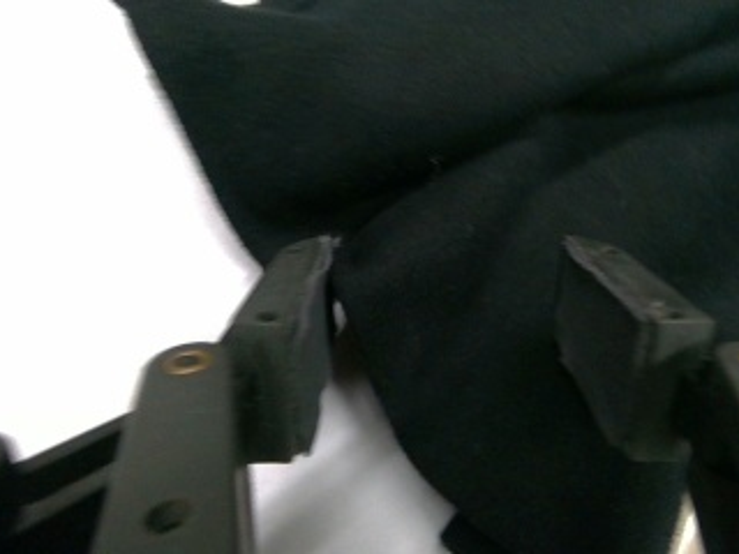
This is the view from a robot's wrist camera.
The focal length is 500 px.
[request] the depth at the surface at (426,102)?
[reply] 5 inches.
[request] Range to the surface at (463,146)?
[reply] 6 inches.
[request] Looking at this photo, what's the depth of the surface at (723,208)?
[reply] 5 inches.
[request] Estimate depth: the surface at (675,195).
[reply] 6 inches.
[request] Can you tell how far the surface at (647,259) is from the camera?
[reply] 5 inches.
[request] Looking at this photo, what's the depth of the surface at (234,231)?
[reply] 6 inches.
